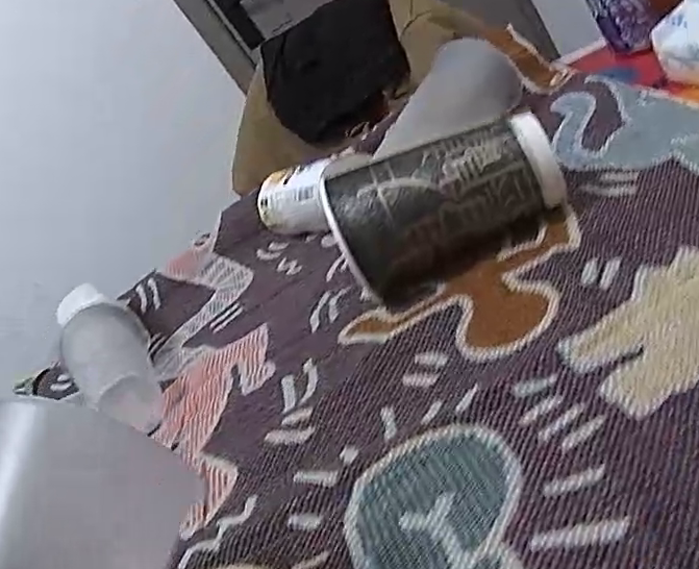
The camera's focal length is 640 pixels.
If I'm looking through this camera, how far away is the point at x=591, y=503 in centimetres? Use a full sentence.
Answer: From where the picture was taken, the point at x=591, y=503 is about 21.0 centimeters away.
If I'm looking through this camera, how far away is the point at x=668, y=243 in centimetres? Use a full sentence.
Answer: From where the picture was taken, the point at x=668, y=243 is about 30.5 centimeters away.
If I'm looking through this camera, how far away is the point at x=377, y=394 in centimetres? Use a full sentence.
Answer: From where the picture was taken, the point at x=377, y=394 is about 33.9 centimeters away.
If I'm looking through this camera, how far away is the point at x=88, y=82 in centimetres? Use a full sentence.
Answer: From where the picture was taken, the point at x=88, y=82 is about 173.9 centimeters away.
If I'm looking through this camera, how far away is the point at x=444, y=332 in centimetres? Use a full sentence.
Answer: From where the picture was taken, the point at x=444, y=332 is about 35.0 centimeters away.
